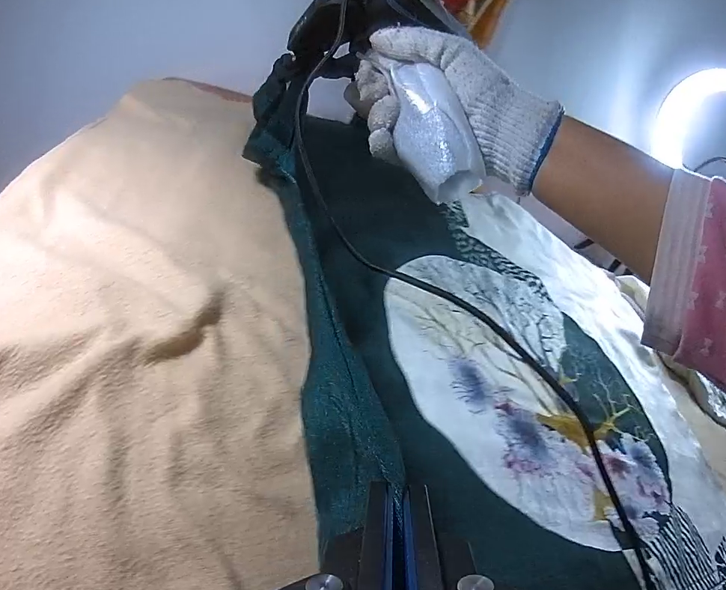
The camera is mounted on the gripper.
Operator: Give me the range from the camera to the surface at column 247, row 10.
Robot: 50 centimeters
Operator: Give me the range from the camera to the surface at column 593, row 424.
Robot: 30 centimeters
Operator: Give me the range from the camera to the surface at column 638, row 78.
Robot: 59 centimeters
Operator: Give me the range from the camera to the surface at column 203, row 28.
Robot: 51 centimeters
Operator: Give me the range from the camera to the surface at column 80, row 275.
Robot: 19 centimeters
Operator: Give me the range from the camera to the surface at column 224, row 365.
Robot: 19 centimeters
